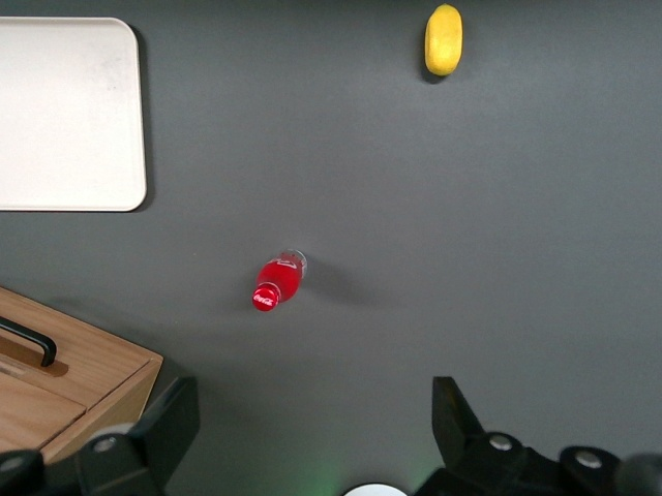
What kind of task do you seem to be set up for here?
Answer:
Picking up and moving tabletop objects
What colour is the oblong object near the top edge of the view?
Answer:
Yellow
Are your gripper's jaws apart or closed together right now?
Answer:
Apart
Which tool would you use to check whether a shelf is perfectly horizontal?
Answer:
A spirit level
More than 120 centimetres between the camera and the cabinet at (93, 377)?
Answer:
nope
